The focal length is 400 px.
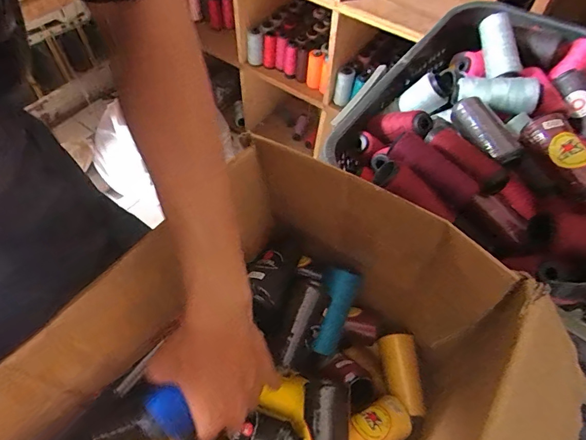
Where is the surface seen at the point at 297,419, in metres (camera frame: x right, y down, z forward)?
(0.005, 0.219, 0.438)

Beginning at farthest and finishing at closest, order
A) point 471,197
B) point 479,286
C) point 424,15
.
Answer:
point 424,15 → point 471,197 → point 479,286

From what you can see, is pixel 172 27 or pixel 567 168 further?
pixel 567 168

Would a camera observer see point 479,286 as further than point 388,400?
No

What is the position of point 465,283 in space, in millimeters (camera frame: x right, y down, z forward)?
(158, 58, 364)

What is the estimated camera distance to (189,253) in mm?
291

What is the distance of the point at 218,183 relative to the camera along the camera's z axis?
0.285 meters

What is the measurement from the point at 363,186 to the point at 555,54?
446 mm

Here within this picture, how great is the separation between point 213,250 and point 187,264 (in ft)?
0.075

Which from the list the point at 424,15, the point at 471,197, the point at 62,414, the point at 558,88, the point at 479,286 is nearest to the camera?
the point at 479,286

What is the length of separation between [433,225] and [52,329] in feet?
1.089

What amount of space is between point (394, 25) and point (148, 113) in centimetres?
86.1

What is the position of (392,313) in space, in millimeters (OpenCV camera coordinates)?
(131, 123, 524)

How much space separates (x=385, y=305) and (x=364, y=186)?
0.683ft

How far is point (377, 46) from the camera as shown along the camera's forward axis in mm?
1167

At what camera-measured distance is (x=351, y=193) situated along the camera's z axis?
1.319 ft

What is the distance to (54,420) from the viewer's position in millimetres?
382

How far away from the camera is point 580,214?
1.519 ft

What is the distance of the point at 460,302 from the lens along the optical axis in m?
0.385

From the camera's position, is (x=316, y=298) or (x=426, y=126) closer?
(x=316, y=298)

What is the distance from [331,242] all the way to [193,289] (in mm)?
236

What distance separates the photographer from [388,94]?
0.776 metres

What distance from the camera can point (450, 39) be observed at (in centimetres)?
70.2
